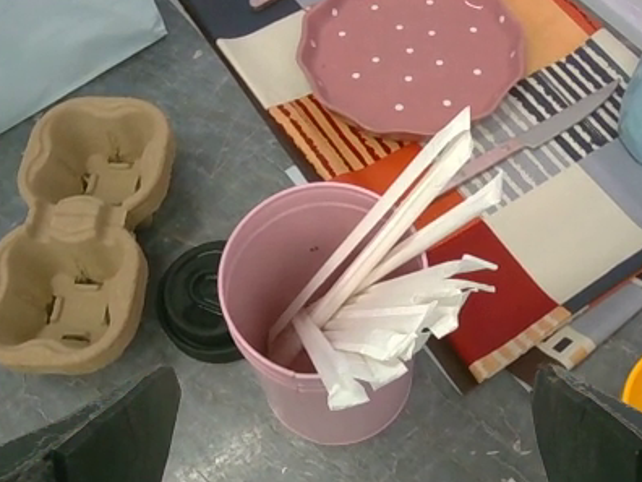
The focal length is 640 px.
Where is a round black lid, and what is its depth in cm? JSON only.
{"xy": [193, 325], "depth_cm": 43.4}
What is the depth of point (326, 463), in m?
0.425
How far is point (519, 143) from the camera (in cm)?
52.3
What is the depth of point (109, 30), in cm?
54.1
